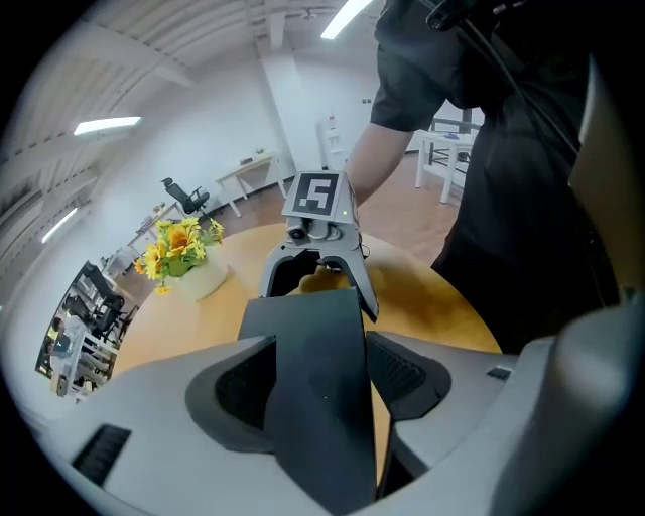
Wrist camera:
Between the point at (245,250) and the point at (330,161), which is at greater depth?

point at (330,161)

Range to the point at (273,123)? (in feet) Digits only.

7.8

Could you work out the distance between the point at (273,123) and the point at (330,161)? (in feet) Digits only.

4.6

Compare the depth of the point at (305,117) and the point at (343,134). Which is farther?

point at (343,134)

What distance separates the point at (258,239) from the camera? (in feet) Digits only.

1.4

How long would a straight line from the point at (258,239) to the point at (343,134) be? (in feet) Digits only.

11.1

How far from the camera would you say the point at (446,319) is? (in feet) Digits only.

0.6

